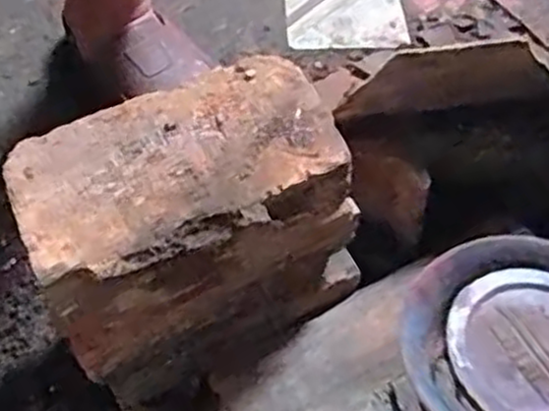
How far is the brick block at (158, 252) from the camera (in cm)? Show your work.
Edges: (38, 286), (352, 164)
True span: about 22.0 cm
Apparent span = sqrt((352 - 38)^2 + (286 - 164)^2) = 337 px
Focal length: about 750 px
Depth = focal length * true span / apparent span = 750 * 22.0 / 337 = 49.0 cm
